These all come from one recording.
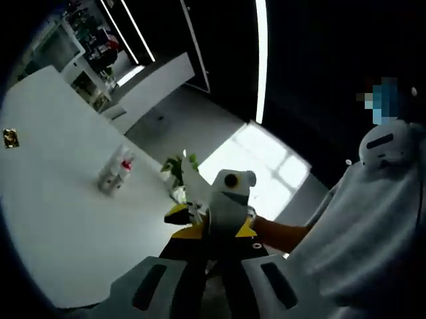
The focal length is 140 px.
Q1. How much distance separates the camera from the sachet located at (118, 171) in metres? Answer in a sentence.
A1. The distance from the camera to the sachet located at (118, 171) is 0.39 metres.

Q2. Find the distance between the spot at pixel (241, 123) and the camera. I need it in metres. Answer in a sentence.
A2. The spot at pixel (241, 123) lies at roughly 3.03 metres from the camera.

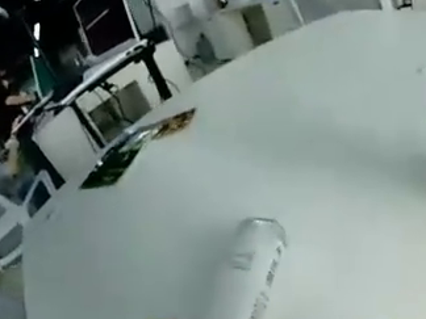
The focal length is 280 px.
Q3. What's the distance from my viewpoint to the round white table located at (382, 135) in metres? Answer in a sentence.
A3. Relative to the camera, the round white table located at (382, 135) sits at a depth of 0.22 metres.

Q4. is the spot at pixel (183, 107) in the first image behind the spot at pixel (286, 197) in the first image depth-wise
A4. yes

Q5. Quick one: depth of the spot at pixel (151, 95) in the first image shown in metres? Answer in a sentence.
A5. The depth at the spot at pixel (151, 95) in the first image shown is 2.54 metres.

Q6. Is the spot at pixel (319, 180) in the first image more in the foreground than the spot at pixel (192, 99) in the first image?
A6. yes

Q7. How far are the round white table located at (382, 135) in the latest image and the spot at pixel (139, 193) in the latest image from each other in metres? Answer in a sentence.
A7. Going straight from the round white table located at (382, 135) in the latest image to the spot at pixel (139, 193) in the latest image covers 0.26 metres.

